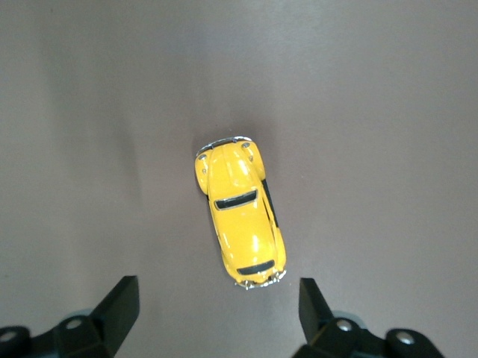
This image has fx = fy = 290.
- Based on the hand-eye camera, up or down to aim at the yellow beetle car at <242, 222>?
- Up.
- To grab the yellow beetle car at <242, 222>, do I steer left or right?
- Right.
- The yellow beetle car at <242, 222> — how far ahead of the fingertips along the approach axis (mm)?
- 30 mm.
